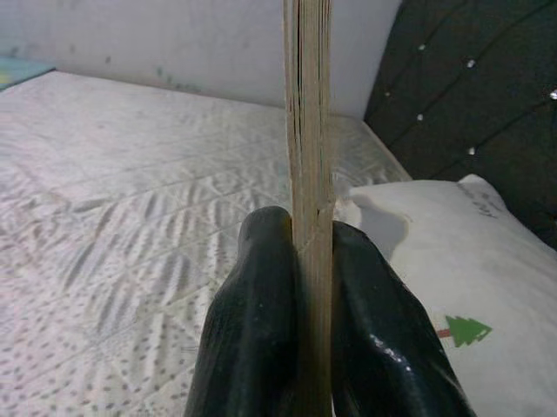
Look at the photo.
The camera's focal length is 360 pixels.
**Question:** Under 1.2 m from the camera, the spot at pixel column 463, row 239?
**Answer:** yes

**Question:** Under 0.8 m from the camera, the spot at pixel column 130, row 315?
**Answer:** yes

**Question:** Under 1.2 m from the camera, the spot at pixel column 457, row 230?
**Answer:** yes

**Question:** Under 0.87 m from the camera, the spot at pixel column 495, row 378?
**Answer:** yes

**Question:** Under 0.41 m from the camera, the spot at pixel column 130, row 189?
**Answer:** no

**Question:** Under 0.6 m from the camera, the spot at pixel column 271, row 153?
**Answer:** no

